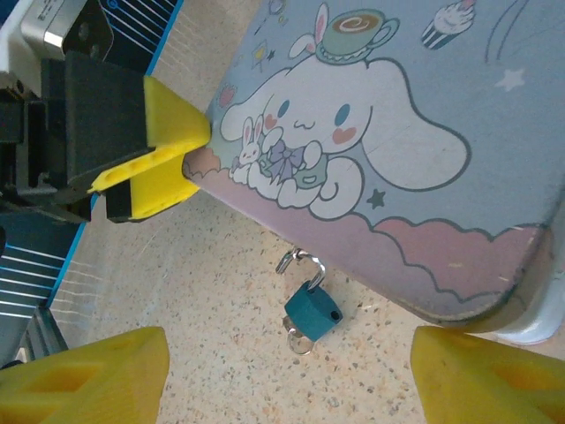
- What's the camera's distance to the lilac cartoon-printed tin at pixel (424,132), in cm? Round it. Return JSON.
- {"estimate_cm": 9}
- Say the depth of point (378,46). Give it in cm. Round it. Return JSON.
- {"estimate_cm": 11}
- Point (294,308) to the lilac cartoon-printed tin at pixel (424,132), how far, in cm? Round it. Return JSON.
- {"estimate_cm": 11}
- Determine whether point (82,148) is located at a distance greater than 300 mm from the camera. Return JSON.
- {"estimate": false}
